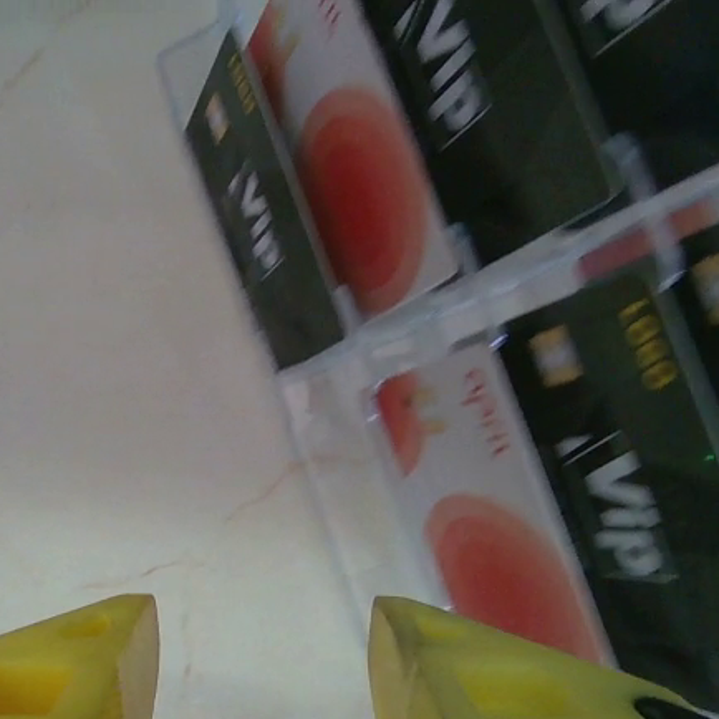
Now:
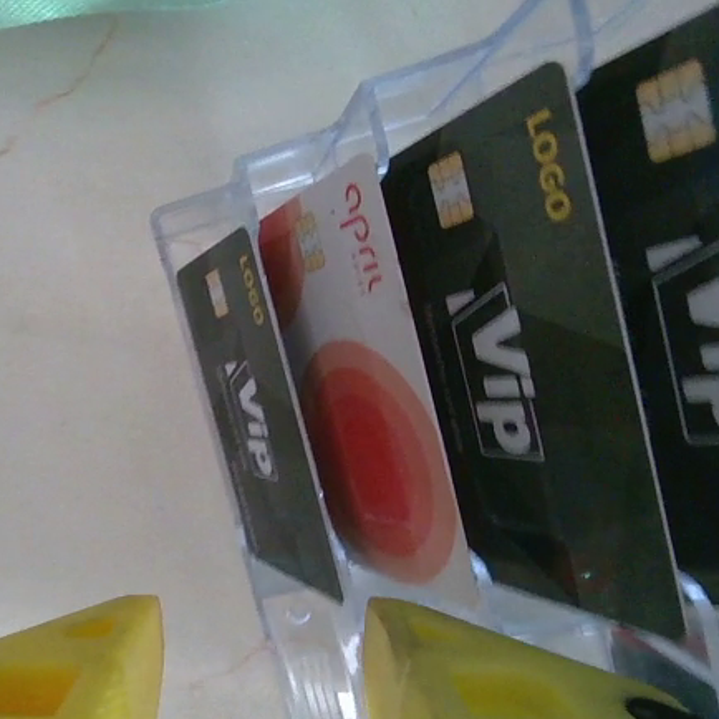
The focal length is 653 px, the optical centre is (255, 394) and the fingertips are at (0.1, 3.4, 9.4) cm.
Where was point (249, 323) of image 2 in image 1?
[243, 120]
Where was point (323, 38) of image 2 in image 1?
out of view
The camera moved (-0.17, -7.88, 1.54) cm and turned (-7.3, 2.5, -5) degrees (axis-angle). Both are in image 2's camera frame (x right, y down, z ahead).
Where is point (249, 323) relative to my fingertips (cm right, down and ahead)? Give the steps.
Same point in image 1: (243, 120)
Lens distortion: small
With the camera's turn undone = (243, 120) rotated by (7.3, -2.5, 5) degrees = (242, 14)
Shift in y = 14 - 323 = -309 px
Pixels from centre = 14 - 394 = -380 px
Depth = (focal length * move down - pixels from centre * move ahead) / shift = (653 * (-7.88) - (-380) * 1.54) / (-309) = (-5145.64 - (-585.2)) / (-309) = -4560.44 / (-309) = 14.8 cm
Right of the camera = (x - centre x) * depth / focal length = (249 - 255) * 14.8 / 653 = -0.1 cm
Down from the camera = (y - centre y) * depth / focal length = (323 - 394) * 14.8 / 653 = -1.6 cm
Offset = (right, down, depth) - fingertips = (-0.1, -1.6, 14.8) - (0.1, 3.4, 9.4) = (-0.2, -5.0, 5.4) cm
Is that point where the fingertips would close? no
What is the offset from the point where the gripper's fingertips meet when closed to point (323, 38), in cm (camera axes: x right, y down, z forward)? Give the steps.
Same point in image 1: out of view, so can't triangulate
Depth ~ 17.4 cm
Right of the camera = (x - centre x) * depth / focal length = (323 - 255) * 17.4 / 653 = 1.8 cm
Down from the camera = (y - centre y) * depth / focal length = (38 - 394) * 17.4 / 653 = -9.5 cm
Offset = (right, down, depth) - fingertips = (1.8, -9.5, 17.4) - (0.1, 3.4, 9.4) = (1.7, -12.9, 8.0) cm
Is that point where the fingertips would close? no
